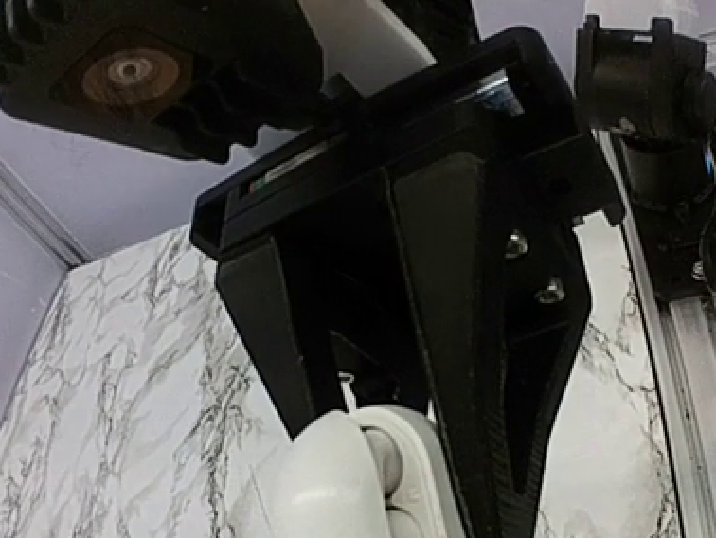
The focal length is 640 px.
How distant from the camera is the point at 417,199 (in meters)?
0.12

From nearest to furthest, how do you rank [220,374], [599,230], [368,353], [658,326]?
[368,353] → [658,326] → [599,230] → [220,374]

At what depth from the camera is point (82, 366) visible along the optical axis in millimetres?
666

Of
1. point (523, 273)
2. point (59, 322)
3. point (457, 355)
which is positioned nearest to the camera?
point (457, 355)

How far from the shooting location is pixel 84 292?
2.527 feet

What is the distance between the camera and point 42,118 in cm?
9.1

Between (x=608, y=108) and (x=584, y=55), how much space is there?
0.04 m

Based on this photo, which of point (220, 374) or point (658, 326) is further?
point (220, 374)

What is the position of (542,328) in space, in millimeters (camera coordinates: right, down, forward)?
(42, 13, 141)

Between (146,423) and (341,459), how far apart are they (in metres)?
0.50

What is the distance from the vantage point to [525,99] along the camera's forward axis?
5.10 inches

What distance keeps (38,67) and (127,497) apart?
49.9 cm

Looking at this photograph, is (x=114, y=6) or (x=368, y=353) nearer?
(x=114, y=6)

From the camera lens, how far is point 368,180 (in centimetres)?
13.1

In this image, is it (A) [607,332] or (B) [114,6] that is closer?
(B) [114,6]

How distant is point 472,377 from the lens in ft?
0.35

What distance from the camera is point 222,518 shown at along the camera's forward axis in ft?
1.44

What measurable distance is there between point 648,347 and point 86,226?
0.75 m

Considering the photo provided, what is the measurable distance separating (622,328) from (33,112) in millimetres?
372

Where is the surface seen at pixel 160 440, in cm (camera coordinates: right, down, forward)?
(-17.4, 14.6, 52.7)

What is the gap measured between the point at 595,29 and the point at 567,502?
10.97 inches

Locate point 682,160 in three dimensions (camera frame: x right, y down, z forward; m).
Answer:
(0.204, -0.071, 0.365)

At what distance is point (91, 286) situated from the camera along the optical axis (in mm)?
770
